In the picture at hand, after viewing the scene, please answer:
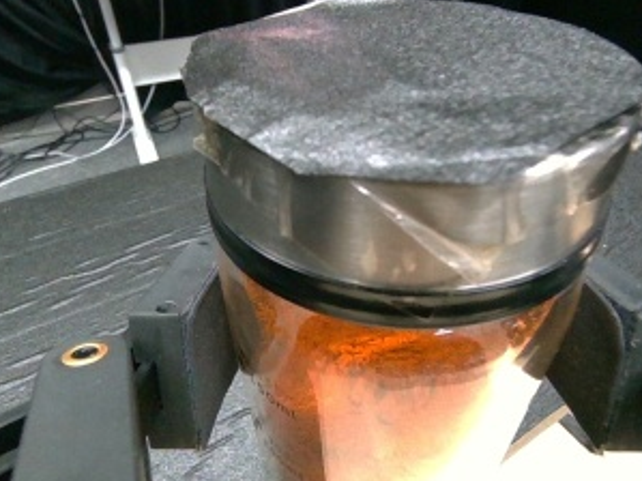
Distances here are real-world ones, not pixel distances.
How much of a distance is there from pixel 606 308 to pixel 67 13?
82.41 inches

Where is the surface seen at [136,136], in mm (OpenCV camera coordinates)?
(-688, -390, 1773)

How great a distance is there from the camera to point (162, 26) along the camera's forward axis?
5.607 ft

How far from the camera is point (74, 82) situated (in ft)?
6.202

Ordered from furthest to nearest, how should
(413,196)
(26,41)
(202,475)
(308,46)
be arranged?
(26,41) → (202,475) → (308,46) → (413,196)

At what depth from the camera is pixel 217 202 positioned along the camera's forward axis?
0.203ft

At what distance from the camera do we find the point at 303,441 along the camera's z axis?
79 mm

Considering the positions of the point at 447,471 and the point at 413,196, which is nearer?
the point at 413,196

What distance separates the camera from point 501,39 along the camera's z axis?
6.8 centimetres

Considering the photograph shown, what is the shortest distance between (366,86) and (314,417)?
0.050 meters

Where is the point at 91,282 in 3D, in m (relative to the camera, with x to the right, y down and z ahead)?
(-0.083, 0.015, 0.173)

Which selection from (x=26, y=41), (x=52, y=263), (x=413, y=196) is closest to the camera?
(x=413, y=196)

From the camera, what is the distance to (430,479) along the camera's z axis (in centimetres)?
7.9

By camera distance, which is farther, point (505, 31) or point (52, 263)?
point (52, 263)

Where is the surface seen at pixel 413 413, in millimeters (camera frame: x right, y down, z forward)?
(14, 26, 68)

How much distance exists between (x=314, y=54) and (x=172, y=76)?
188.3 centimetres

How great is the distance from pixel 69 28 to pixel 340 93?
208.7cm

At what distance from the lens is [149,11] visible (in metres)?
1.661

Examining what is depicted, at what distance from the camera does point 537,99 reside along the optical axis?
5.5cm

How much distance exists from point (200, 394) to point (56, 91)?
217.9cm

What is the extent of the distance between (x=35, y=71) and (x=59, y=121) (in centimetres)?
23.2

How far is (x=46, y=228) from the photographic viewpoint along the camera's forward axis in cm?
19.6

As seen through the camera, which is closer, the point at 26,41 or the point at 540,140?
the point at 540,140
